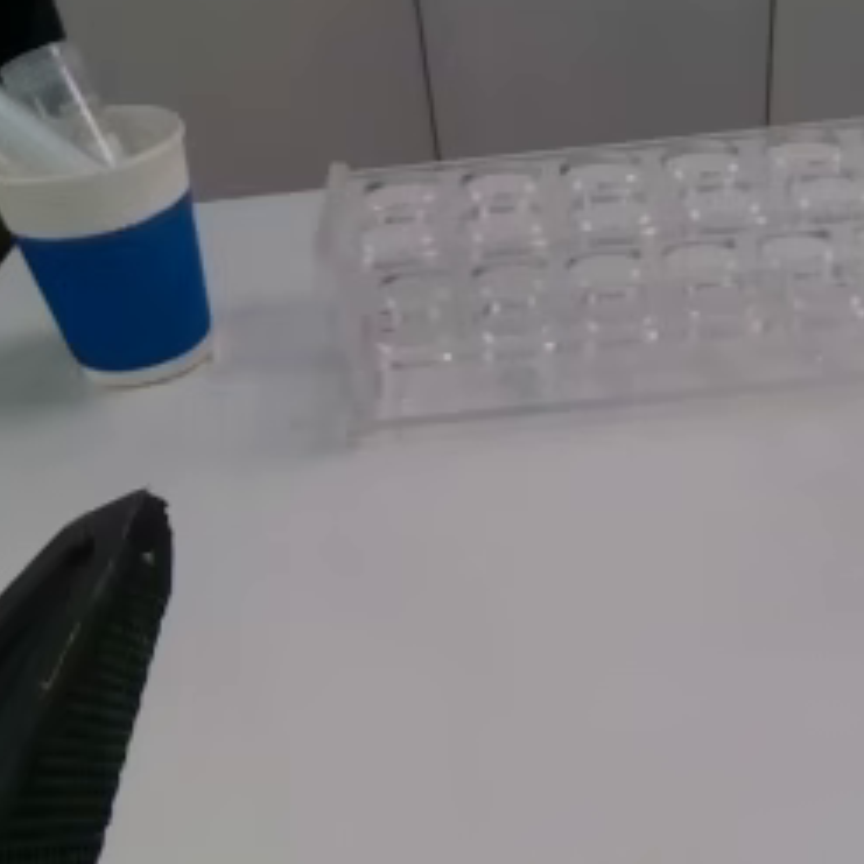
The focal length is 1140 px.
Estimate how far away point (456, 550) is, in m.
0.364
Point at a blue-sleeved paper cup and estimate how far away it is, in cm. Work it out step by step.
Pixel: (99, 225)
Edges: (90, 175), (162, 379)
Apparent size = √((162 − 90)² + (379 − 175)²) = 216 px
Real size ≈ 8.6 cm
Distance from the camera = focal length × real size ÷ apparent size = 1140 × 8.6 ÷ 216 = 45.4 cm
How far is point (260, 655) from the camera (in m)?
0.337
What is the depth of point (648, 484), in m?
0.379
